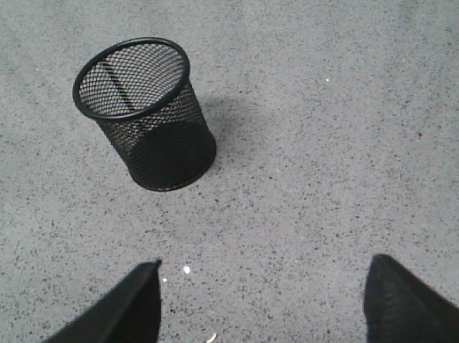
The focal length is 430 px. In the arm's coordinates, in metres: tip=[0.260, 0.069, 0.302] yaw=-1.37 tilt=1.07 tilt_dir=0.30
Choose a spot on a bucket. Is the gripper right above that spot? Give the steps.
Bucket: at (147, 116)
Where the gripper would land: below the picture
Gap right in the picture ≈ -0.095 m
Gap up in the picture ≈ 0.176 m
Picture right, in the arm's axes = (cos(yaw), sin(yaw)) = (cos(-1.37), sin(-1.37)) = (0.199, -0.980)
Picture up, in the arm's axes = (-sin(yaw), cos(yaw)) = (0.980, 0.199)
Move = gap right · picture right + gap up · picture up = -0.095 · (0.199, -0.980) + 0.176 · (0.980, 0.199) = (0.154, 0.128) m
Goal = tip + move = (0.260, 0.069) + (0.154, 0.128) = (0.414, 0.197) m
Length of the move = √(0.154² + 0.128²) = 0.200 m
Lined up (within 0.02 m)? 0.200 ≥ 0.02, so no
